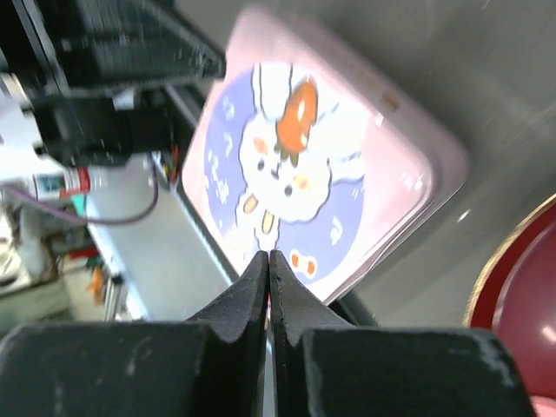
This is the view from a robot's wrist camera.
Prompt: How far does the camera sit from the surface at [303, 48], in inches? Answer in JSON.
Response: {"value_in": 8.0}

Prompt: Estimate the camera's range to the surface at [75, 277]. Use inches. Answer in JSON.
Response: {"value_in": 182.5}

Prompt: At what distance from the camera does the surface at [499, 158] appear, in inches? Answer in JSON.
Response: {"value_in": 7.6}

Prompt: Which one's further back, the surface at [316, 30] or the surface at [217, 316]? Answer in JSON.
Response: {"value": "surface at [316, 30]"}

